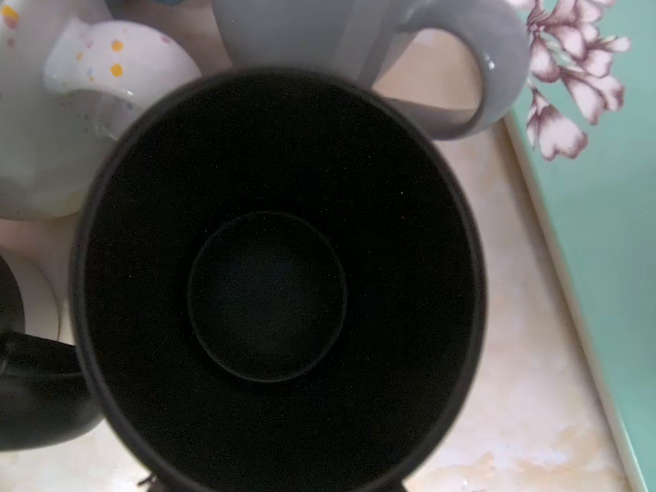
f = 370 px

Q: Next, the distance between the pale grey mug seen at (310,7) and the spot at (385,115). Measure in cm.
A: 3.6 cm
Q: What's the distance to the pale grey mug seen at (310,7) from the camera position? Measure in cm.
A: 9.3 cm
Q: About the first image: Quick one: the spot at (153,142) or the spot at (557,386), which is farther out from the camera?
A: the spot at (557,386)
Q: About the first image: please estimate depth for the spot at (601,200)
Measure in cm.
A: 19.5 cm
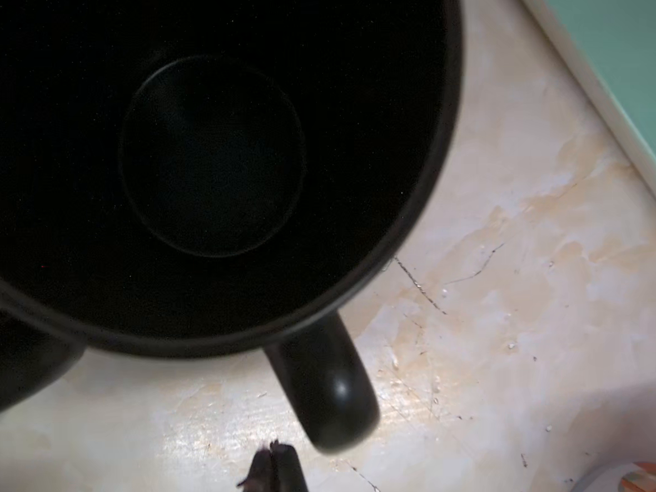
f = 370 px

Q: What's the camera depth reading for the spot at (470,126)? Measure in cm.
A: 16.2 cm
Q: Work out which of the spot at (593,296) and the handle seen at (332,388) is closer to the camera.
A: the handle seen at (332,388)
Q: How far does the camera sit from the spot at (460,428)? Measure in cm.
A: 16.7 cm
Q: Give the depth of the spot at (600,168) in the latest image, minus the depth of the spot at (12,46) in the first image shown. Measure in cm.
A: 10.5 cm
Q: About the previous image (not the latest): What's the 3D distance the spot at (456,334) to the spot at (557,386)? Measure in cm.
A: 13.3 cm
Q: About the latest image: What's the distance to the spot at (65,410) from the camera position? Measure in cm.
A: 12.9 cm
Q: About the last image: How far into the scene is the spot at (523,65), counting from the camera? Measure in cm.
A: 16.6 cm
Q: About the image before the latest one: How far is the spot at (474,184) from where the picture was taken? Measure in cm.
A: 18.9 cm
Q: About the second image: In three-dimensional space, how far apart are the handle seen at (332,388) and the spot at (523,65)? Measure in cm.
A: 15.4 cm
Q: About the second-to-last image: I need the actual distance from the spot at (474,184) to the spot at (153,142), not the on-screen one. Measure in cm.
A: 15.5 cm
